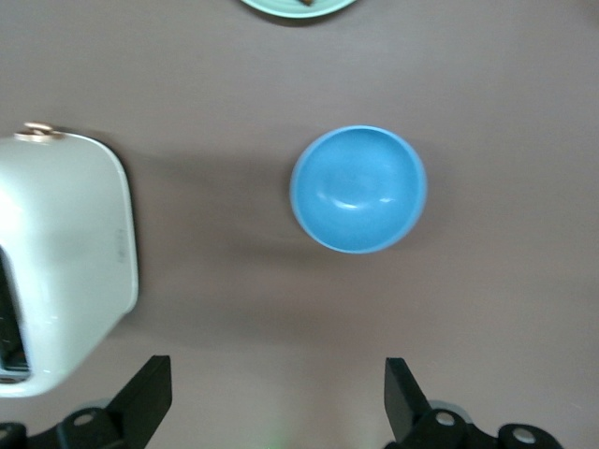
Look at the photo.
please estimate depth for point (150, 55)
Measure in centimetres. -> 37.6 centimetres
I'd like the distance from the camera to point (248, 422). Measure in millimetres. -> 556 millimetres
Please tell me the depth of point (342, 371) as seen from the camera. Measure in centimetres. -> 51.8 centimetres
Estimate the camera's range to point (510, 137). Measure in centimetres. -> 39.9 centimetres
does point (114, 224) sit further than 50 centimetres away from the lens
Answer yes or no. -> no
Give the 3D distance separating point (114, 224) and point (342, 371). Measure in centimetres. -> 35.7 centimetres
